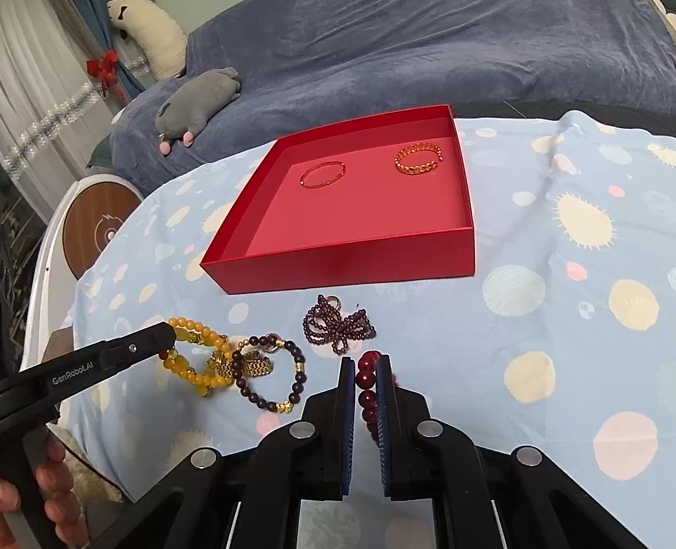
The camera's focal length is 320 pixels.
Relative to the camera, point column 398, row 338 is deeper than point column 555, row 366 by 59 millimeters.
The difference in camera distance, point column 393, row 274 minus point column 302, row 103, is -653 millimeters.
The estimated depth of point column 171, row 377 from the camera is 274 millimeters.
